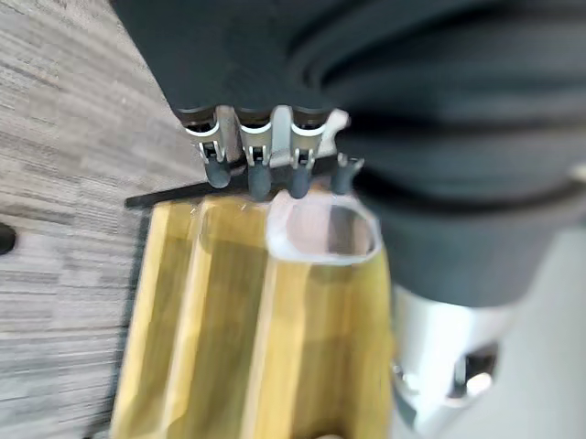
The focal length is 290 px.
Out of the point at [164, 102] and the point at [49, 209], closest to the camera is the point at [49, 209].
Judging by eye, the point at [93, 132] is 0.58 m from the camera.
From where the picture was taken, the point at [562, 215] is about 0.06 m away.
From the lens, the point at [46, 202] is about 0.53 m away.
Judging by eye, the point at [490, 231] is 0.06 m from the camera.
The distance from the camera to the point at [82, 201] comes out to 0.57 m.
